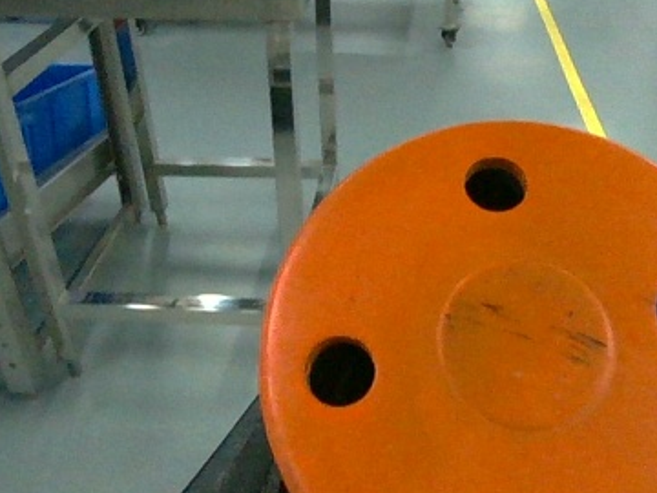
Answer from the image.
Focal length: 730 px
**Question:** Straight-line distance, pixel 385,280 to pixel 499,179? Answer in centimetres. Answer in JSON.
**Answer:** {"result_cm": 1.5}

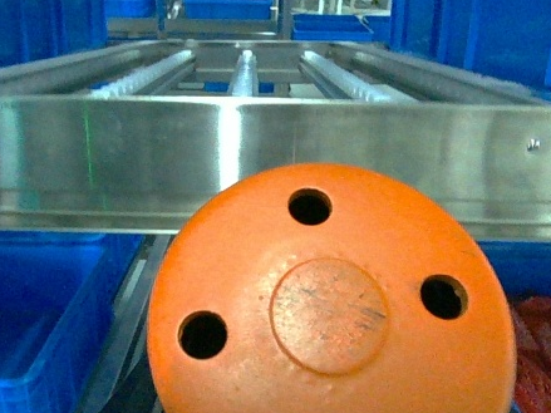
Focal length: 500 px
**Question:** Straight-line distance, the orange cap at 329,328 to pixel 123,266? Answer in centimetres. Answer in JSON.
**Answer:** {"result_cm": 118.8}

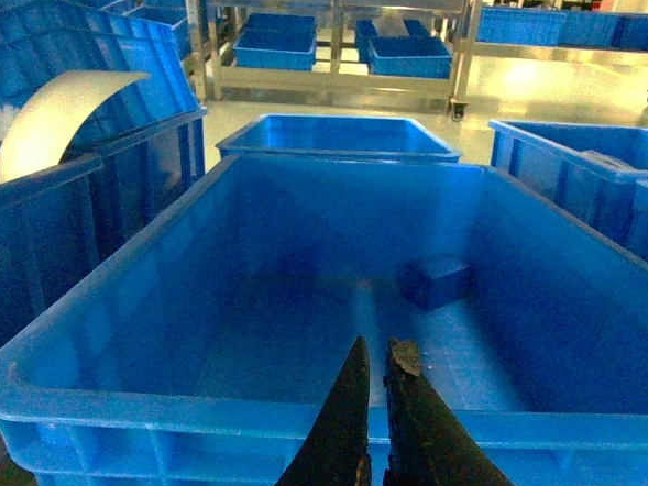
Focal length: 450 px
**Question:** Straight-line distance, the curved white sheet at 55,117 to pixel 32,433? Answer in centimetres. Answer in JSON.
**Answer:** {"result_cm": 41.5}

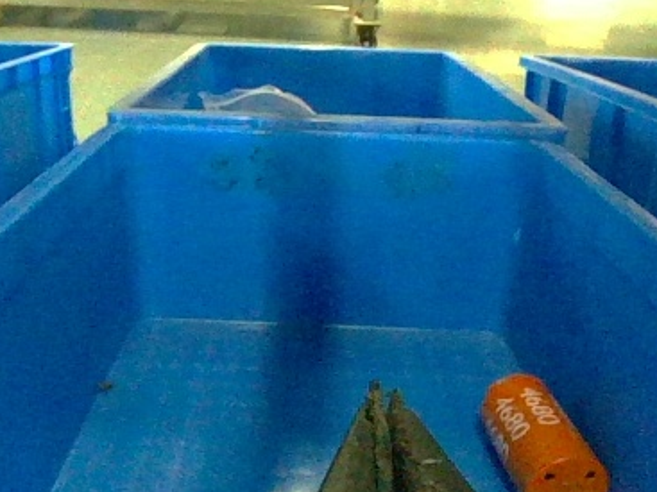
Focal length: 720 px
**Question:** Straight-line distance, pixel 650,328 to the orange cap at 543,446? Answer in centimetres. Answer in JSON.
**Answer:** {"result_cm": 8.3}

